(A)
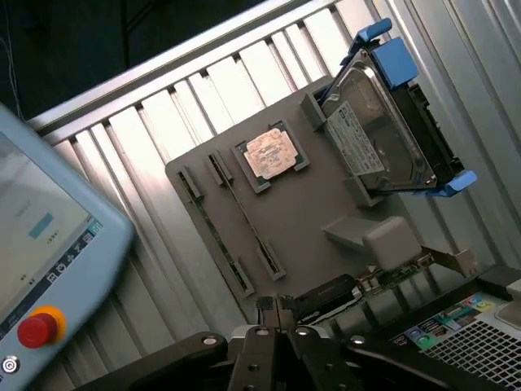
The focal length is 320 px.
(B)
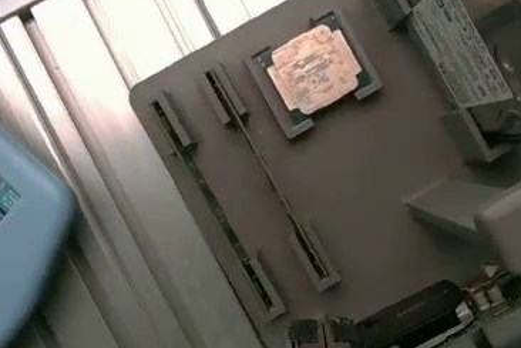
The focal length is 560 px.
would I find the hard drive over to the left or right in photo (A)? Right
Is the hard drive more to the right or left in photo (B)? Right
